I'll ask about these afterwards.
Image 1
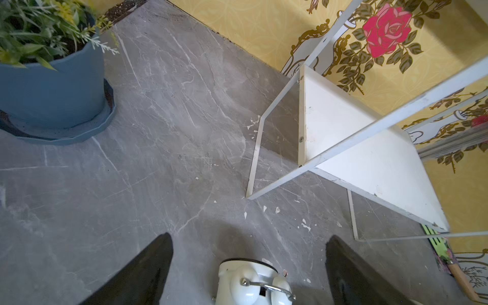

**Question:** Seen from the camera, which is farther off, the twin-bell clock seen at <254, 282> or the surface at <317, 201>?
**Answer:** The surface at <317, 201>

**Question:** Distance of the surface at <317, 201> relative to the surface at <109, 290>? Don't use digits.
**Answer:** Four hundred three millimetres

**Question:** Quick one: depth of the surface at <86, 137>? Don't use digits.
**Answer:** Two hundred forty-nine millimetres

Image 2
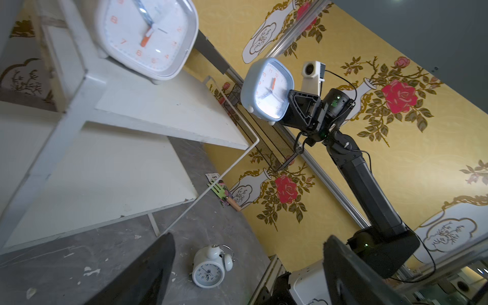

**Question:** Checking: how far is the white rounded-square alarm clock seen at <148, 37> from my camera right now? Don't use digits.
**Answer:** One hundred seventy-six millimetres

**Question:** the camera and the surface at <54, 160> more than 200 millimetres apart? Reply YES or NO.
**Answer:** NO

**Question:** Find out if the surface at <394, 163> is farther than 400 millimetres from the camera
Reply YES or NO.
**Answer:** YES

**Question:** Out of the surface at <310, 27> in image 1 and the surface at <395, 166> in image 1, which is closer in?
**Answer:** The surface at <395, 166> in image 1

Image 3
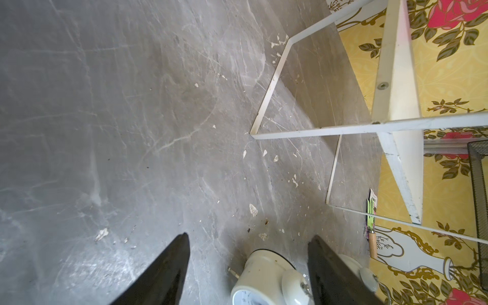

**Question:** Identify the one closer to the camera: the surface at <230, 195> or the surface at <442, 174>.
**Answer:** The surface at <230, 195>

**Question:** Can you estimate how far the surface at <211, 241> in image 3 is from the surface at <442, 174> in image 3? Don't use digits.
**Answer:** Nine hundred fifty-two millimetres

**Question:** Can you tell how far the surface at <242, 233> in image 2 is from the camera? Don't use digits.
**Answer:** Seven hundred twenty-four millimetres

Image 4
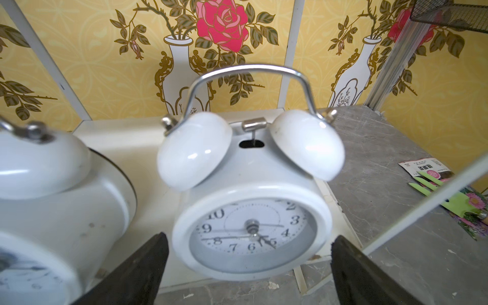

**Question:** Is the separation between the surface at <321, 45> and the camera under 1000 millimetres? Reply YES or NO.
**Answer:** YES

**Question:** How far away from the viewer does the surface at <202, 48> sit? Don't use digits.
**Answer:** Four hundred thirty-three millimetres

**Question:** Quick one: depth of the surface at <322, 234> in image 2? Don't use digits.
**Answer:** Seven hundred fifty-three millimetres

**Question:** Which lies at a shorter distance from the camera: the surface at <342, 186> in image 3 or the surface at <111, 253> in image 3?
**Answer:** The surface at <111, 253> in image 3

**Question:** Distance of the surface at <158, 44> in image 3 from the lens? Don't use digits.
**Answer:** One hundred seventy-four millimetres

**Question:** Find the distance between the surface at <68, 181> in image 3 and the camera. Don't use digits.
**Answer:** One hundred thirty-one millimetres

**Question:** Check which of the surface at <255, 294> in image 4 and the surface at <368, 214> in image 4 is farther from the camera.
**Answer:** The surface at <368, 214> in image 4

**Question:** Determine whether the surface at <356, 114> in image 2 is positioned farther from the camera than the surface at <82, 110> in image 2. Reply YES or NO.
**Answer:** YES

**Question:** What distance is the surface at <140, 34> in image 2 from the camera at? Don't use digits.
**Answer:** One hundred seventy millimetres

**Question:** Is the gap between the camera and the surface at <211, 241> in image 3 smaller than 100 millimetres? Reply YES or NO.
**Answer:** NO

